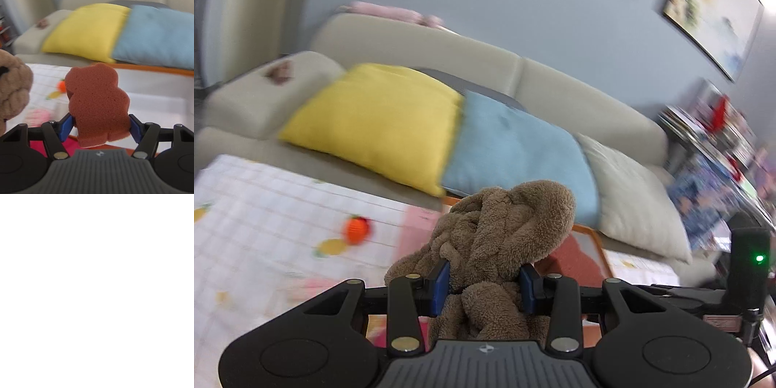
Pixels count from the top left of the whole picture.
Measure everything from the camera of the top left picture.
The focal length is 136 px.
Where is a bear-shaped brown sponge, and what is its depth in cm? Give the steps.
Position in the image: (98, 100)
Edge pixels: (68, 109), (129, 98)
Size in pixels = √((129 - 68)² + (109 - 98)²) = 62 px
Actual size ≈ 5.8 cm
Depth = focal length · actual size / size in pixels = 136 · 5.8 / 62 = 12.7 cm
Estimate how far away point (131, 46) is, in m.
0.46
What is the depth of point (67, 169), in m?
0.05
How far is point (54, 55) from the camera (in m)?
0.68
